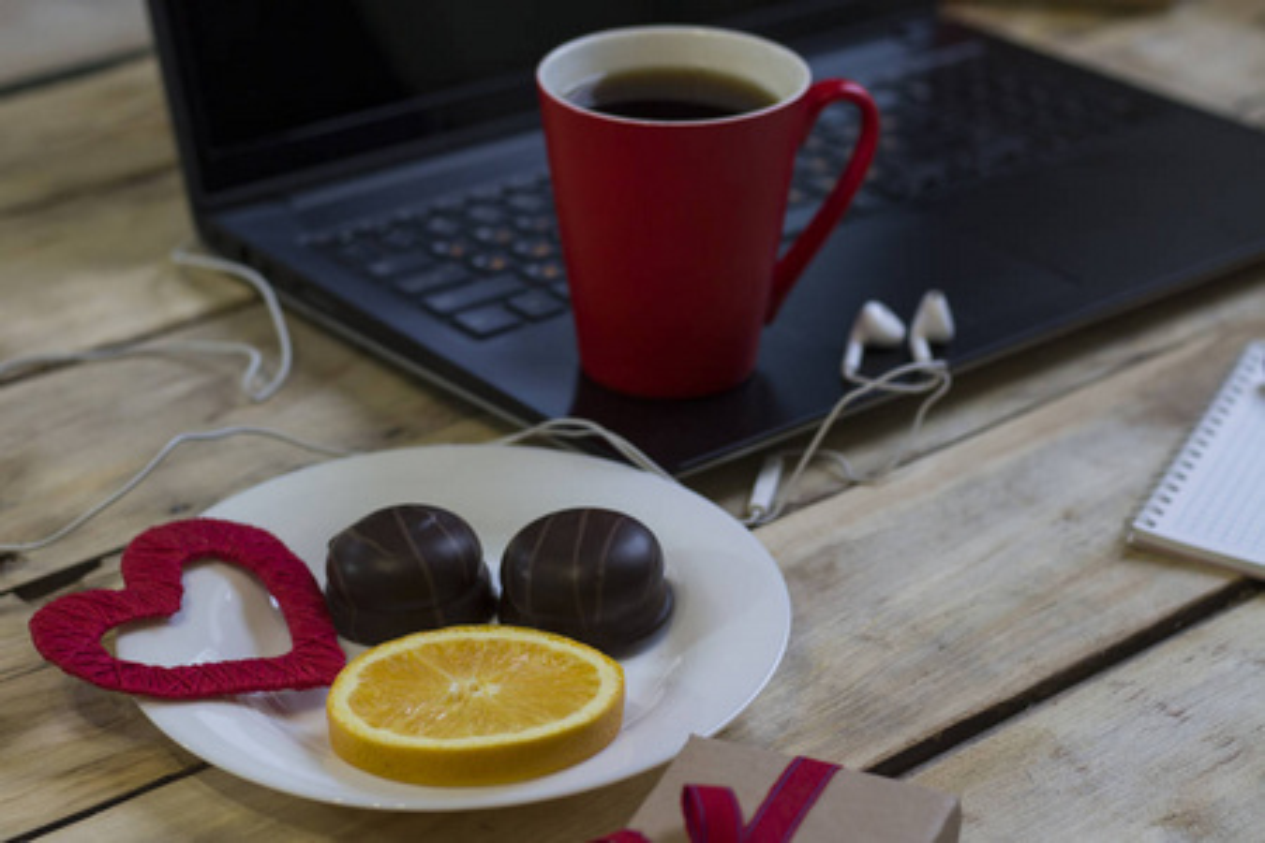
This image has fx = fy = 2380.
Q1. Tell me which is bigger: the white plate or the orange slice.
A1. my pick is the white plate

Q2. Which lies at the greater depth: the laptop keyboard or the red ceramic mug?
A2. Looks like the laptop keyboard.

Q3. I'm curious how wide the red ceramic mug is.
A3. About 111 millimeters across.

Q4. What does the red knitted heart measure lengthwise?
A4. About 77 millimeters, I think.

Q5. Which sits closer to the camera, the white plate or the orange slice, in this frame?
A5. The nearer one is the orange slice.

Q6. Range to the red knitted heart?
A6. I'd say 628 millimeters.

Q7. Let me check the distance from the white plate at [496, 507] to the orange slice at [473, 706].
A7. Looks like 106 millimeters.

